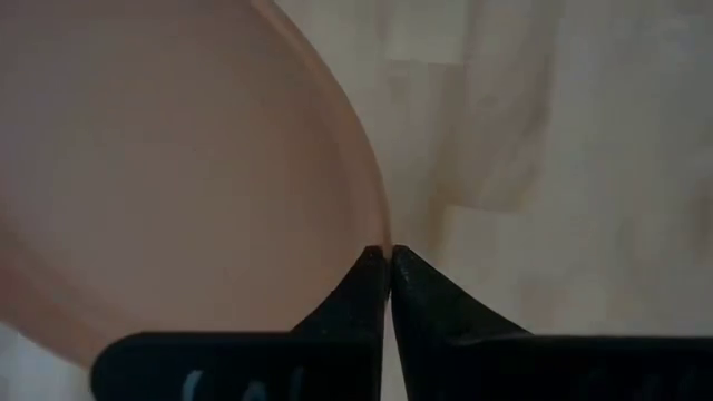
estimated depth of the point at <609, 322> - 198 millimeters
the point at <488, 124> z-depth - 197 millimeters
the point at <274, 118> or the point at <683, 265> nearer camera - The point at <274, 118>
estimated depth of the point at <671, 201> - 192 millimeters
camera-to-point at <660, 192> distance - 192 millimeters
